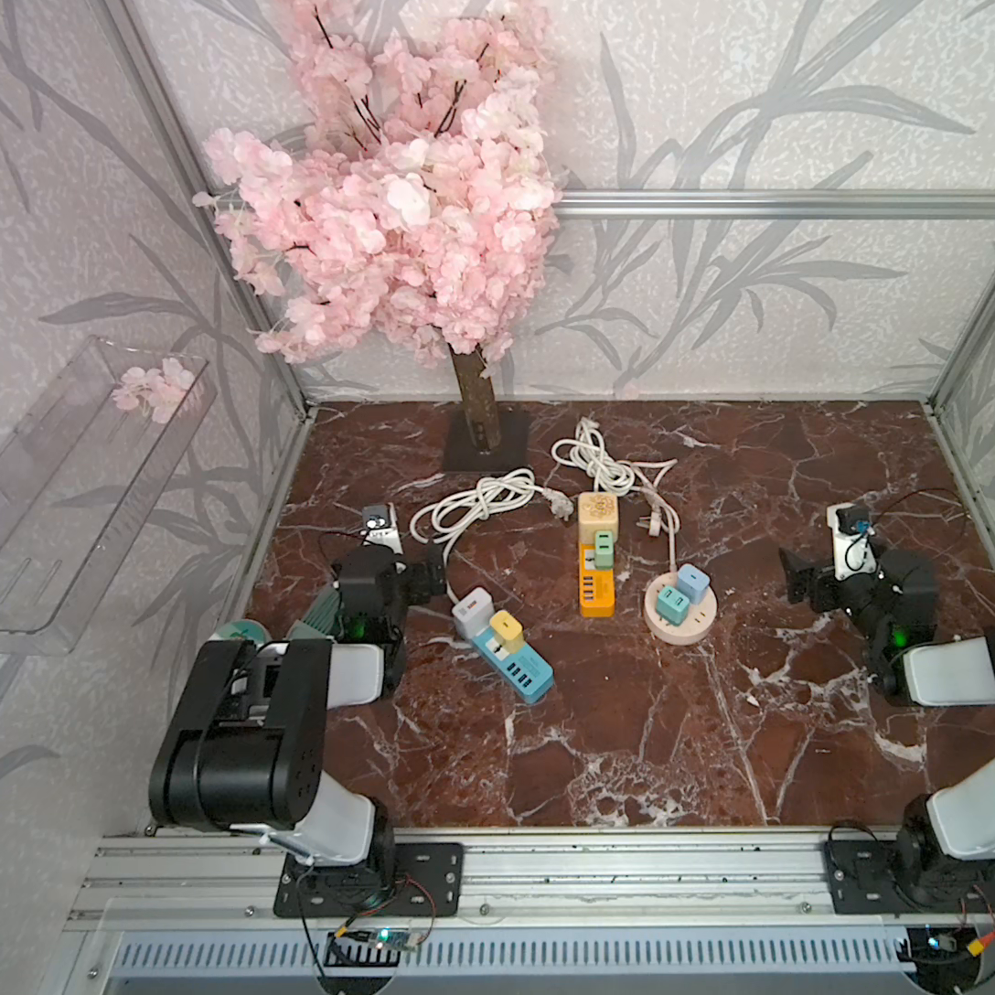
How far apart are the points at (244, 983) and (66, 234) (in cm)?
81.5
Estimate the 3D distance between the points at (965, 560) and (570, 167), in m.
0.824
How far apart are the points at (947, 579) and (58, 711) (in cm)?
114.3
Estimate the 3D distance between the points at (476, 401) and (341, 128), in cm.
41.0
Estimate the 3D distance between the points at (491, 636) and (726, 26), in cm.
81.7
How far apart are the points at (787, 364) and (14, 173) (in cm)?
108.7
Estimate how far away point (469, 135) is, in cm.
67.3
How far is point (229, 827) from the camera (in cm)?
45.2
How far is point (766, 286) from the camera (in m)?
1.098
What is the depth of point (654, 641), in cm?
93.8
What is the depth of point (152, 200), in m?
0.865
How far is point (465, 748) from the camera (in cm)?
84.9
